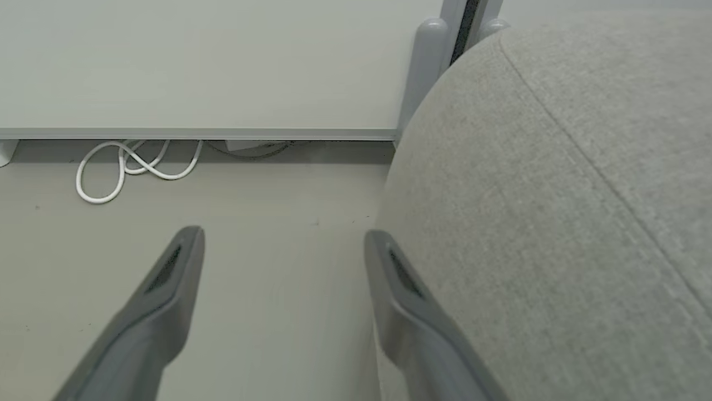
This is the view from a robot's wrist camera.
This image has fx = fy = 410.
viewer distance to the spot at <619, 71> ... 19.0 centimetres
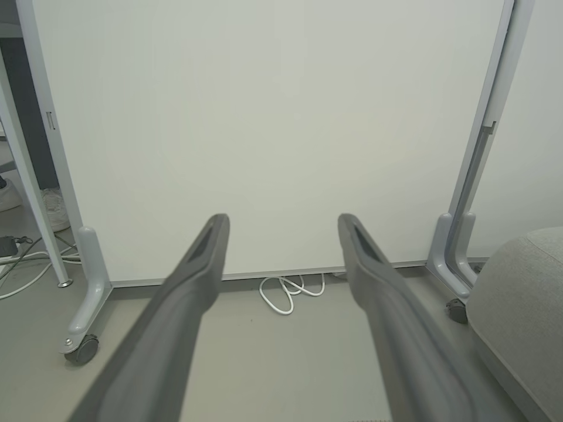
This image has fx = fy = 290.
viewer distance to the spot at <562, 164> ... 77.7 centimetres
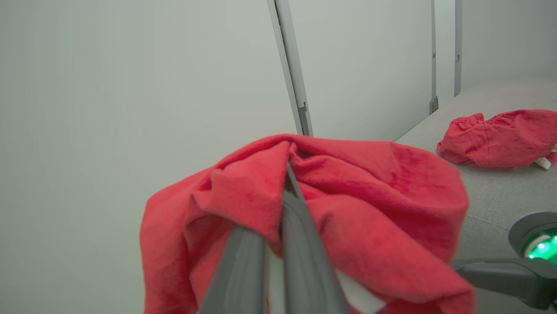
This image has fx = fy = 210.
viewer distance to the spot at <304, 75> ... 73.2 centimetres
